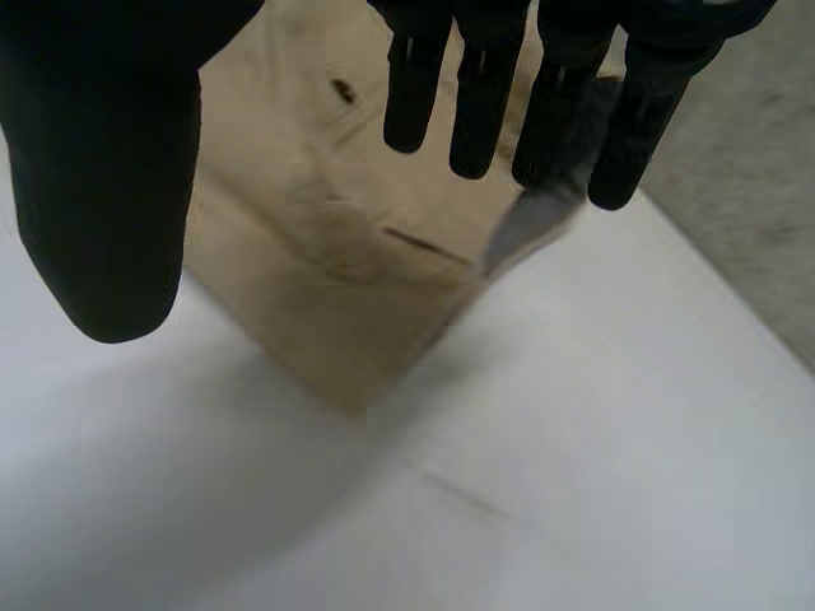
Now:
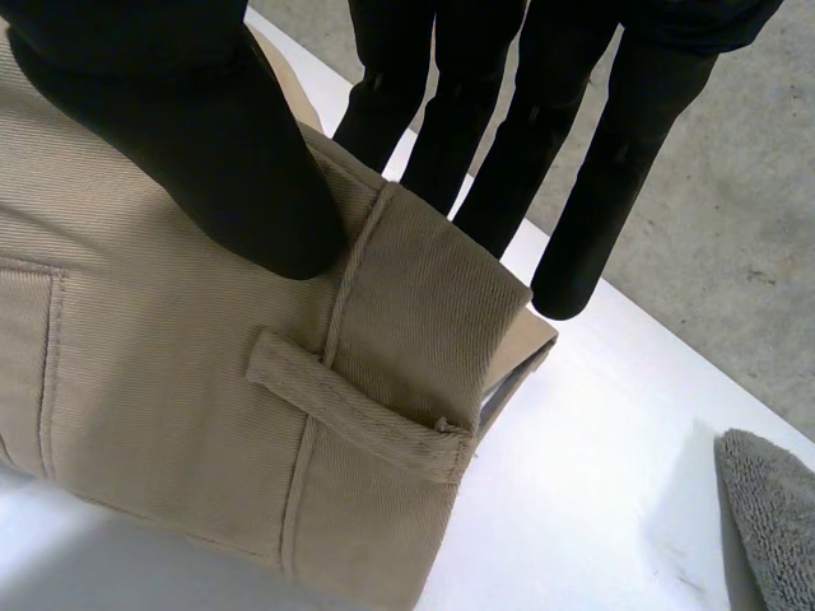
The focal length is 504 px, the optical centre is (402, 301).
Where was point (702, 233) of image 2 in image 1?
out of view
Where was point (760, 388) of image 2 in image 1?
out of view
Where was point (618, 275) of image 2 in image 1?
[794, 335]
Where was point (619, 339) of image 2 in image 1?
[784, 409]
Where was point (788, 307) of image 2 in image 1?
out of view
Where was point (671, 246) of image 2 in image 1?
out of view
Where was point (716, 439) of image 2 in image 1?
out of view
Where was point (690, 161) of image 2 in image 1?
out of view
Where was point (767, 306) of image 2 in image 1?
out of view
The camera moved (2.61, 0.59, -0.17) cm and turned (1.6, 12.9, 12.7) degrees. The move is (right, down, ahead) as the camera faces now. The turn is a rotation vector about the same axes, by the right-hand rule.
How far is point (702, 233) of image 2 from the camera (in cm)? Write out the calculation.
In image 1: out of view, so can't triangulate
Depth by eye ≈ 55.8 cm
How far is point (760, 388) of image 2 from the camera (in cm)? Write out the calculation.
In image 1: out of view, so can't triangulate
Depth by eye ≈ 57.6 cm
